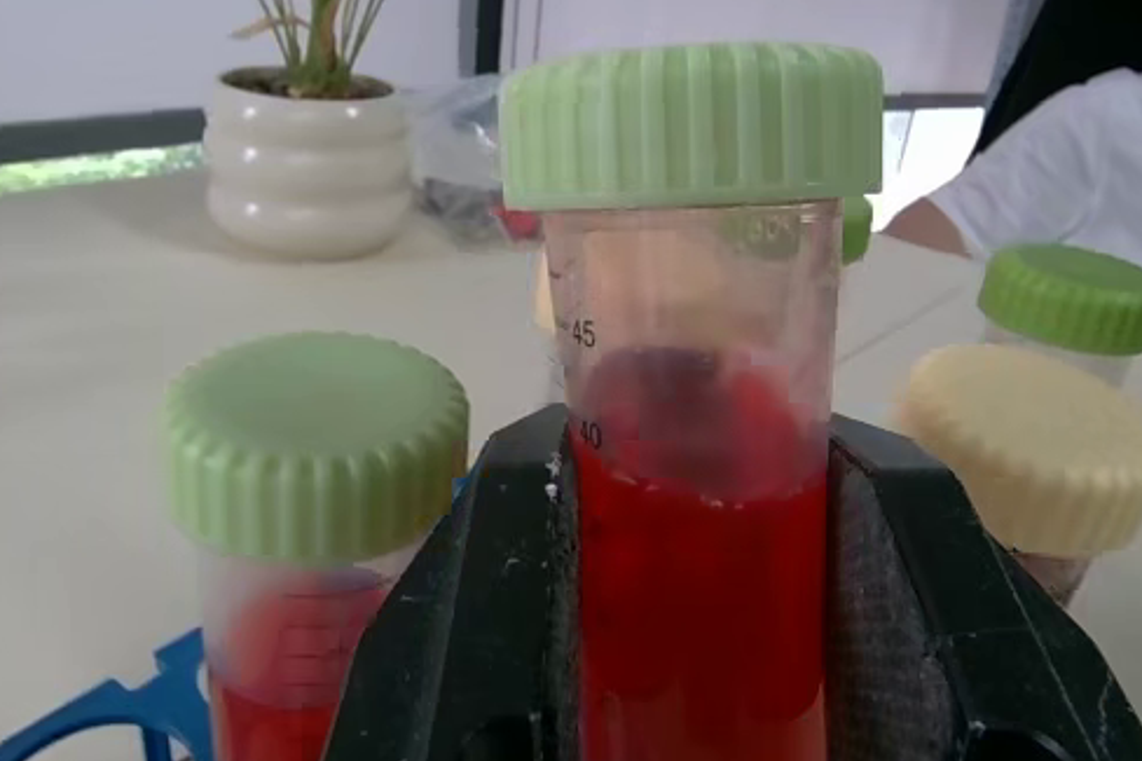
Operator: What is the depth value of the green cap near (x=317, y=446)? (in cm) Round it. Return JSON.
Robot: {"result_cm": 9}
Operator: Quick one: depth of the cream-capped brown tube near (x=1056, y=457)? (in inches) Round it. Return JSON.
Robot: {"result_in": 5}
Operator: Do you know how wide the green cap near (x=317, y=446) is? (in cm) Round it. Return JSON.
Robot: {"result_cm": 3}
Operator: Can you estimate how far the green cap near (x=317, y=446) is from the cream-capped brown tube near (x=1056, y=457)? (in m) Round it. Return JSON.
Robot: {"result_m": 0.09}
